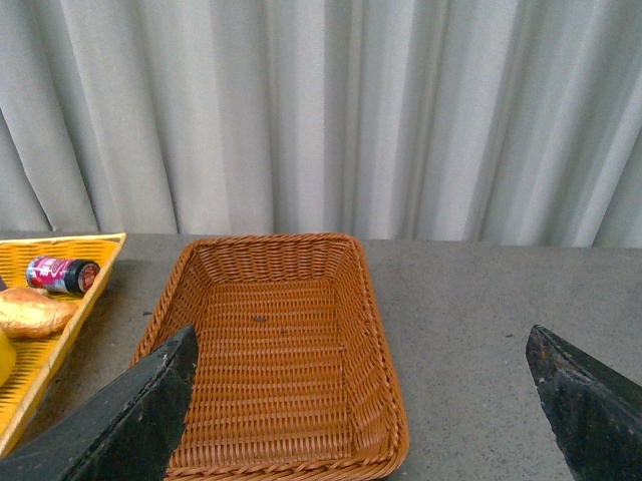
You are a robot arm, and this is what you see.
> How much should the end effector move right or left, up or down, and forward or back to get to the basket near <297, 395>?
Roughly 1.3 in left, 10.6 in down and 8.0 in forward.
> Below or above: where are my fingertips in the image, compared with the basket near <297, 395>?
The fingertips appear above the basket near <297, 395> in the image.
